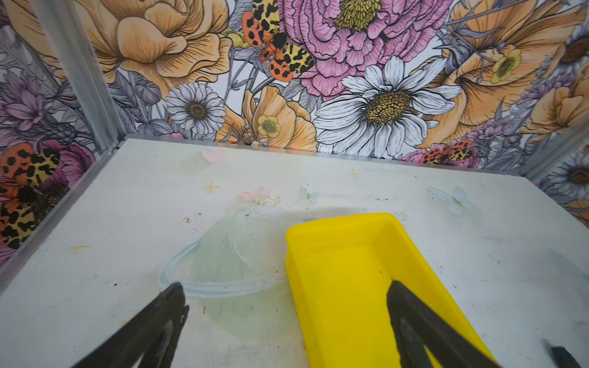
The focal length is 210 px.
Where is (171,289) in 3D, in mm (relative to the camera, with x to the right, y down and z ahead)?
(-48, 43, 86)

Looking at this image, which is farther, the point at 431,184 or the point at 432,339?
the point at 431,184

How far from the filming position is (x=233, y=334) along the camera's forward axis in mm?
248

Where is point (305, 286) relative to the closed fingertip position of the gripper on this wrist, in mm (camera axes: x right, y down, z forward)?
(20, 61, 132)

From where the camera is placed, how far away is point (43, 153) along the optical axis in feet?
1.119

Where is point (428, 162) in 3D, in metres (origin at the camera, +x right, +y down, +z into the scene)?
(0.425, -0.043, 0.625)

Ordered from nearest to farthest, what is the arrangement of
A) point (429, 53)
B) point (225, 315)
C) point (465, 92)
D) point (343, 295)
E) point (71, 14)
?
point (225, 315) < point (343, 295) < point (71, 14) < point (429, 53) < point (465, 92)

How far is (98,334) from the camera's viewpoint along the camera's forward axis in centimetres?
22.9

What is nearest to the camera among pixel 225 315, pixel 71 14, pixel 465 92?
pixel 225 315

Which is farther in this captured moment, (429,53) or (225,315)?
(429,53)

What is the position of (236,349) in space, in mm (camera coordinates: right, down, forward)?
(-59, 186, 239)

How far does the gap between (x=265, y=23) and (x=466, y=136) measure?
0.590m

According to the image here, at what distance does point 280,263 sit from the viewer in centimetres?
31.8

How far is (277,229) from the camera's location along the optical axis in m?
0.359

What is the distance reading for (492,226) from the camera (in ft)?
1.488

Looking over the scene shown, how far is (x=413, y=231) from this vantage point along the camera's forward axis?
1.336ft

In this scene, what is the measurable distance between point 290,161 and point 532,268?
508 millimetres

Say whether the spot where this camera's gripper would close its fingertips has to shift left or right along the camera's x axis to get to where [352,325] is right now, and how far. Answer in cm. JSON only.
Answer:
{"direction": "right", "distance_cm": 8.7}

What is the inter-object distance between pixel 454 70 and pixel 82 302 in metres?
0.737

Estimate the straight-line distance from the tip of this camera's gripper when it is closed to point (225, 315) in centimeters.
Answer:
21.5

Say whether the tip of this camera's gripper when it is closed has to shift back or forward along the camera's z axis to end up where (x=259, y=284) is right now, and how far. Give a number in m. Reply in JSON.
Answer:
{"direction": "forward", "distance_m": 0.198}

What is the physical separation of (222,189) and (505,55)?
64.6cm

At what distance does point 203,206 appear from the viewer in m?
0.367

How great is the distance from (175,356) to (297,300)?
14.4 centimetres

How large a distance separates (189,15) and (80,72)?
0.228 meters

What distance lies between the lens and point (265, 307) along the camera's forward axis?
27.4 cm

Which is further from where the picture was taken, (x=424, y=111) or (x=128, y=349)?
(x=424, y=111)
